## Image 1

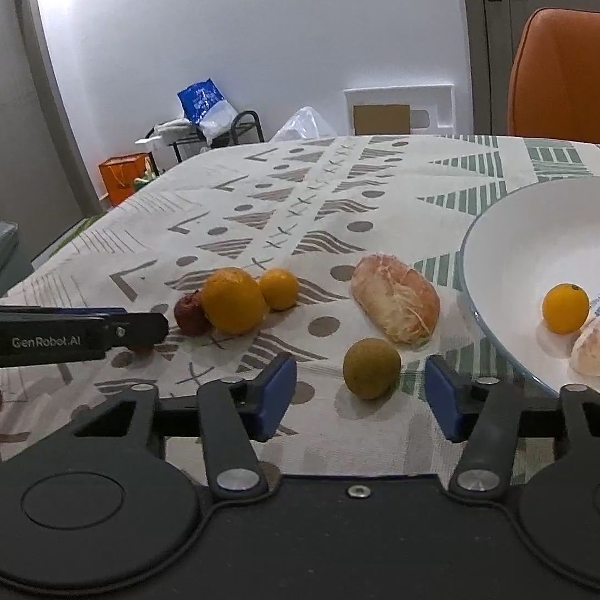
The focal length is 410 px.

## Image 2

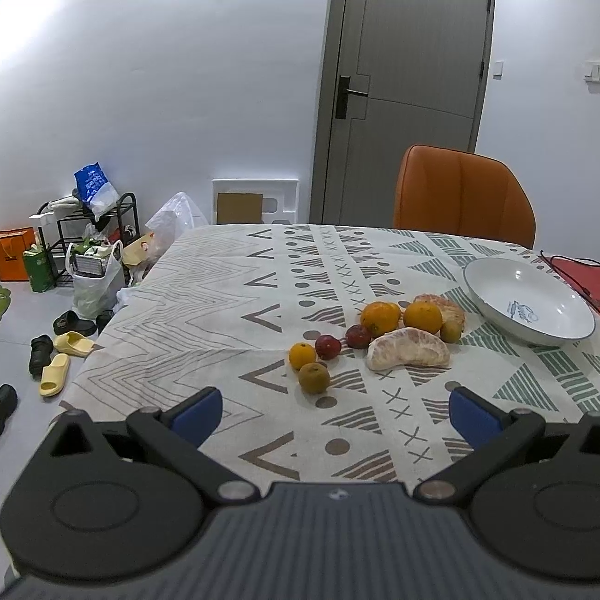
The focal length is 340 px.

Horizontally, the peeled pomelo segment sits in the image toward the right.
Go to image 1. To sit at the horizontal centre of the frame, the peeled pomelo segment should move left.
